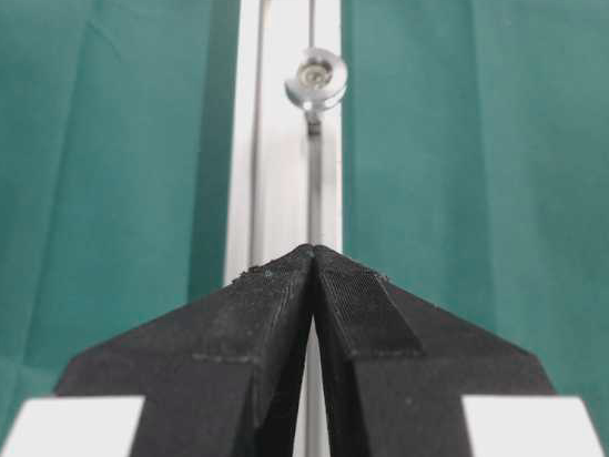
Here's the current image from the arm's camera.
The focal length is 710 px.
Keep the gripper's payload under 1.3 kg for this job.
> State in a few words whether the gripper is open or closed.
It looks closed.
> Does the camera see the spot at pixel (342, 65) from a shorter distance than the spot at pixel (305, 22)? Reply YES or NO.
YES
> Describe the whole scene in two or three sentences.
A pale, silvery metal rail with grooves runs up the photo over a green, creased, cloth-like surface. A shiny round metal fitting sits on the rail near the top. Dark, ridged gripper fingers reach in from the bottom, with a white patch on each side.
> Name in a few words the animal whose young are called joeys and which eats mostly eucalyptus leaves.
The koala
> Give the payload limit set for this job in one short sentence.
The payload must stay under 1.3 kg.
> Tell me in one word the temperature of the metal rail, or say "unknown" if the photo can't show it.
Unknown
> How much distance separates the camera from the aluminium rail at (284, 141) (cm)? A rough figure will do. Tell me briefly.
I'd say 40 centimetres.
> Which of the two, the spot at pixel (8, 27) or the spot at pixel (348, 378), is further from the camera? Tell me briefly.
The spot at pixel (8, 27) is farther.
